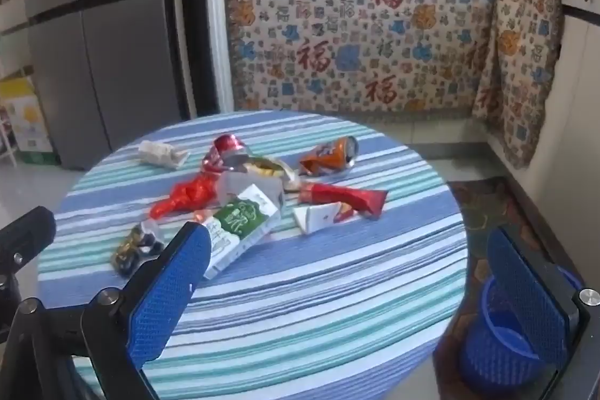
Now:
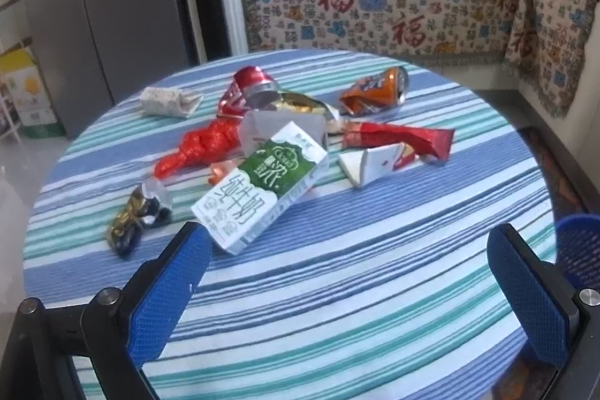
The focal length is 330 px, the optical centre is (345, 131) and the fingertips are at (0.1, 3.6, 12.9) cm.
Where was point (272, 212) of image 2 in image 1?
[237, 249]
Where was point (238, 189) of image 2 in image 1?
[212, 232]
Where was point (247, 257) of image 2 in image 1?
[217, 281]
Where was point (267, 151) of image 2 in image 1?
[234, 205]
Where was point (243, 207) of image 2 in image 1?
[215, 245]
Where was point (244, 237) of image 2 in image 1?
[216, 266]
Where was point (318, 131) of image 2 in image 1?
[275, 191]
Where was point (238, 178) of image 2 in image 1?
[213, 224]
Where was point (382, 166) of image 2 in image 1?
[323, 219]
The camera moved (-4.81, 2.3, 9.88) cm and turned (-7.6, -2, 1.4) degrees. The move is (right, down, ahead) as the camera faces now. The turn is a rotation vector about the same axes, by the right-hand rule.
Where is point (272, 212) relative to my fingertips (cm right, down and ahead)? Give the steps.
Match in image 1: (237, 249)
Lens distortion: too large to triangulate
Estimated depth ≈ 25.6 cm
Right of the camera ≈ -5.9 cm
Down from the camera ≈ 6.5 cm
Offset = (right, down, depth) − fingertips = (-5.9, 6.5, 25.6) − (0.1, 3.6, 12.9) = (-6.0, 2.9, 12.7) cm
Between the fingers? no
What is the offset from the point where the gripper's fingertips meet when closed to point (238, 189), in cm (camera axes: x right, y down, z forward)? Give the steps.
Match in image 1: (212, 232)
Lens distortion: too large to triangulate
Estimated depth ≈ 25.1 cm
Right of the camera ≈ -8.6 cm
Down from the camera ≈ 4.7 cm
Offset = (right, down, depth) − fingertips = (-8.6, 4.7, 25.1) − (0.1, 3.6, 12.9) = (-8.7, 1.1, 12.2) cm
Between the fingers? no
